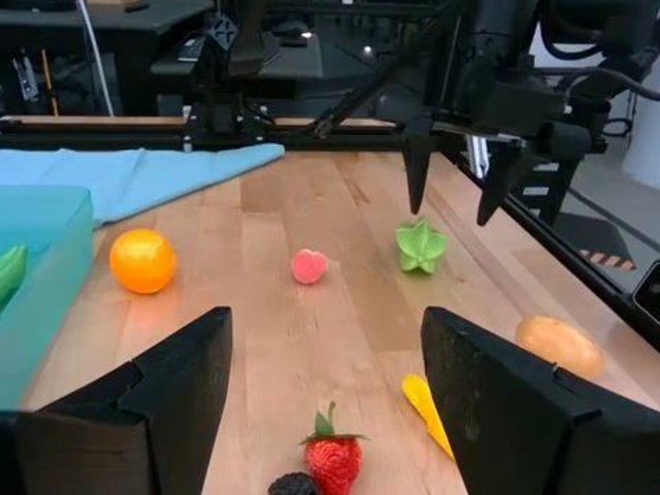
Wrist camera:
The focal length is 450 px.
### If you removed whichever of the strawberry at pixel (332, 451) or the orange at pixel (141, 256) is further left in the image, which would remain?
the strawberry

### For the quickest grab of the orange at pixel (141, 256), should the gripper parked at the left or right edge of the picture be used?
left

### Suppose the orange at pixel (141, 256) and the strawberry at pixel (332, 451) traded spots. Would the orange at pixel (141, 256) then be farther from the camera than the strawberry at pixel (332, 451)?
no

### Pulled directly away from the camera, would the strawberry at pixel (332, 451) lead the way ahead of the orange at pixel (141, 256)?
no

